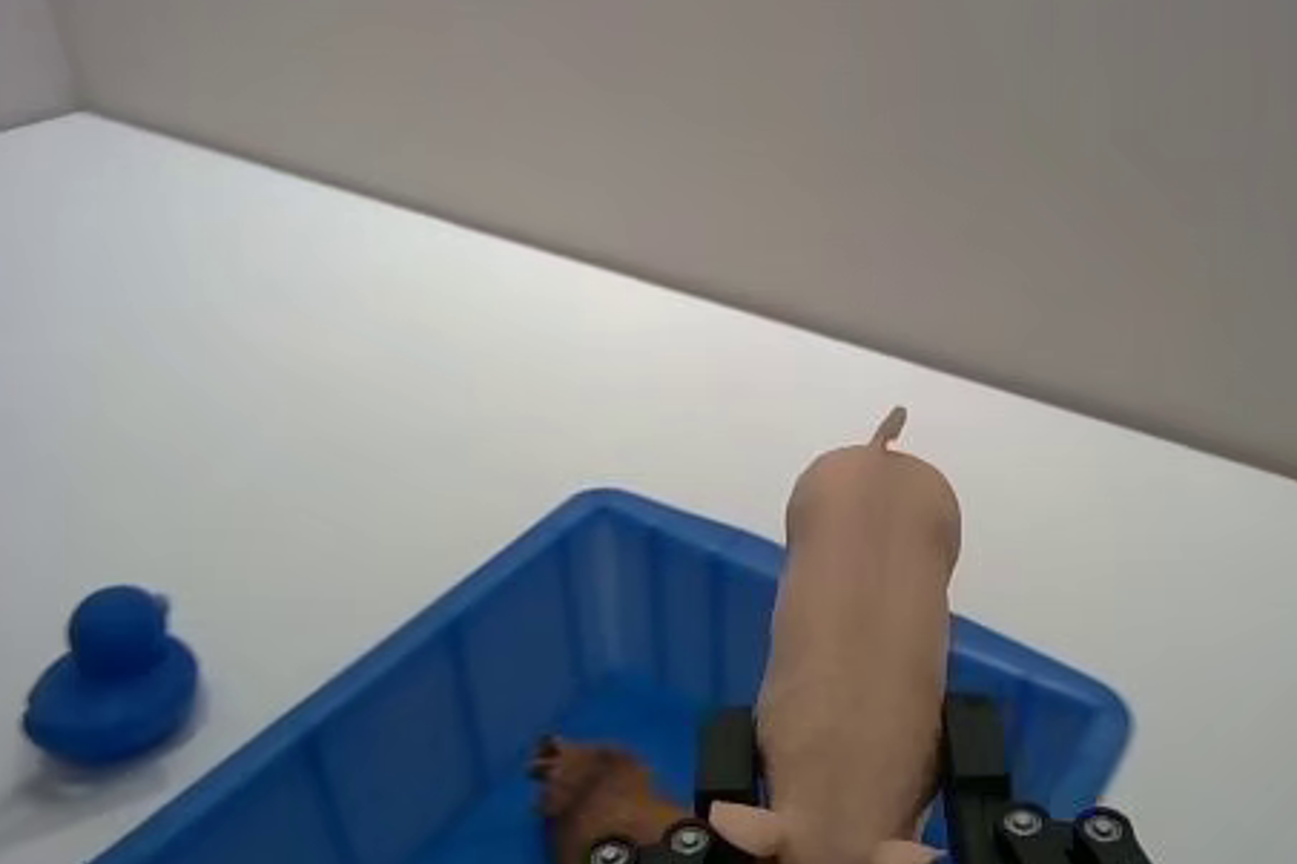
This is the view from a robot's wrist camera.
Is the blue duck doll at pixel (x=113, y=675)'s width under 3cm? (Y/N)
N
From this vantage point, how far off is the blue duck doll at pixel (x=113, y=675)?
~34.2cm
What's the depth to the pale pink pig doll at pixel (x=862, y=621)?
~16.8cm
